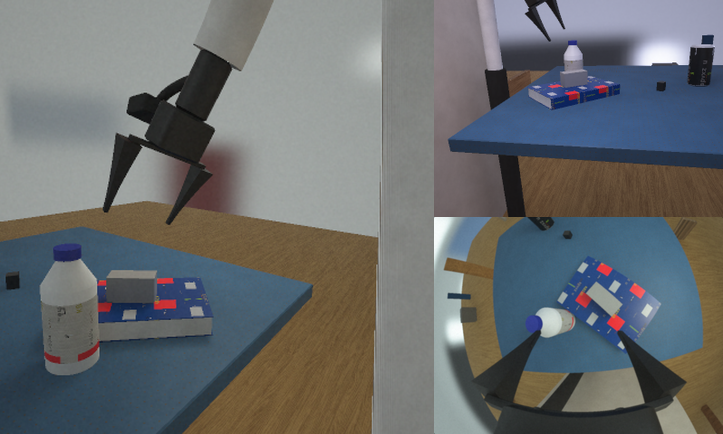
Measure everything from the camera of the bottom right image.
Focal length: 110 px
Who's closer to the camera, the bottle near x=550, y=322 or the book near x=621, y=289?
the bottle
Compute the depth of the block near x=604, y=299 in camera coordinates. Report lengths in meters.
0.216 meters
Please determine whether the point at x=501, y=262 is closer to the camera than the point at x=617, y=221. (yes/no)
no
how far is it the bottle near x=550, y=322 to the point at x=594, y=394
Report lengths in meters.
0.639 meters
